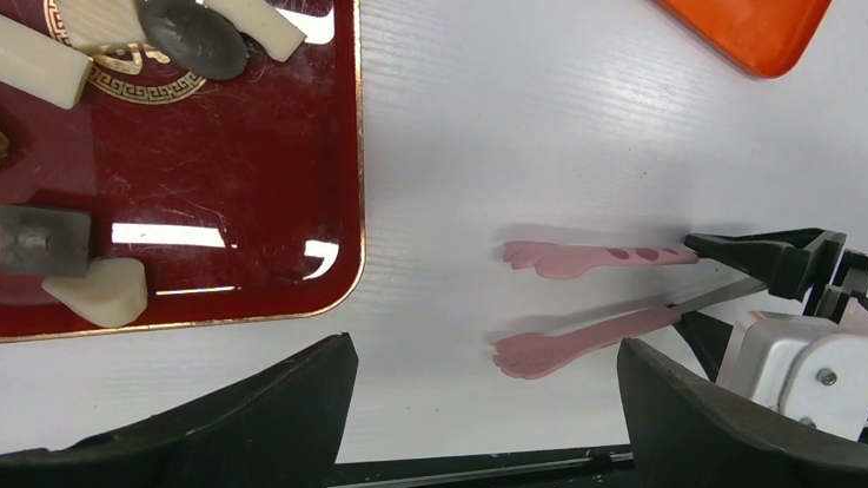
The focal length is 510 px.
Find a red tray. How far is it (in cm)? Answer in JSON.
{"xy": [211, 167], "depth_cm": 22.0}
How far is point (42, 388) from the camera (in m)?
0.23
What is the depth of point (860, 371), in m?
0.17
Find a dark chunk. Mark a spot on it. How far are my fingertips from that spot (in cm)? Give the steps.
Where the fingertips would meet: at (487, 345), depth: about 14.9 cm
Dark chunk: at (44, 235), depth: about 19.1 cm
Forward = object depth - fingertip depth = 19.1 - 14.9 = 4.2 cm
Right of the fingertips: about -16.9 cm
Down from the fingertips: about -3.7 cm
Straight-line distance = sqrt(forward^2 + right^2 + down^2) = sqrt(4.2^2 + (-16.9)^2 + (-3.7)^2) = 17.8 cm
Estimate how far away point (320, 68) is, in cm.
22.2
